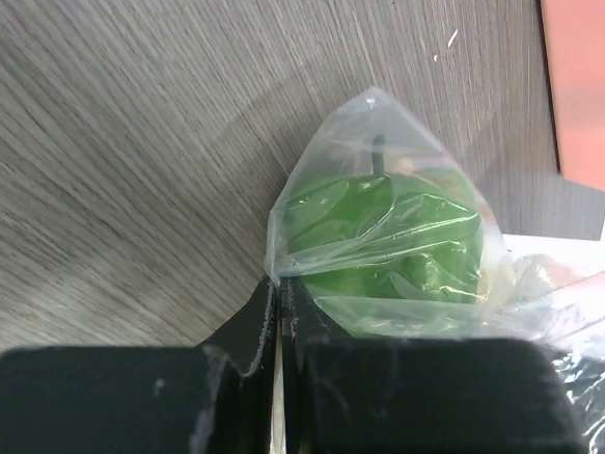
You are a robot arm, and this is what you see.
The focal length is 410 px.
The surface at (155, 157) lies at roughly 138 millimeters from the camera.
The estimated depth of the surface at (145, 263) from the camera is 149 millimeters.
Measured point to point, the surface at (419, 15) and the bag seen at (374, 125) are 62 millimeters apart.
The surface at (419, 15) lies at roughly 206 millimeters from the camera.
